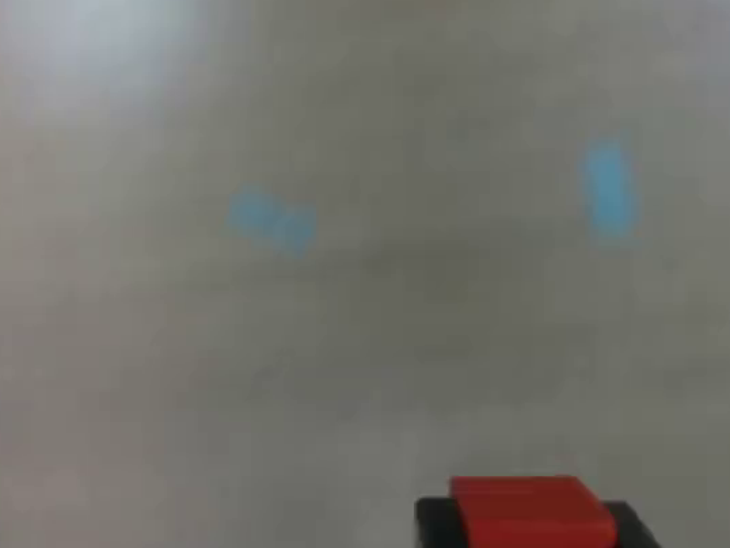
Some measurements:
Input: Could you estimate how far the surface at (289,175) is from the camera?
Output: The surface at (289,175) lies at roughly 225mm from the camera.
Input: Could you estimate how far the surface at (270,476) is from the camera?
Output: The surface at (270,476) lies at roughly 247mm from the camera.
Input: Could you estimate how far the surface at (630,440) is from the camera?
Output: The surface at (630,440) lies at roughly 243mm from the camera.
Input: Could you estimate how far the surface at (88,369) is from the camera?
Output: The surface at (88,369) lies at roughly 239mm from the camera.
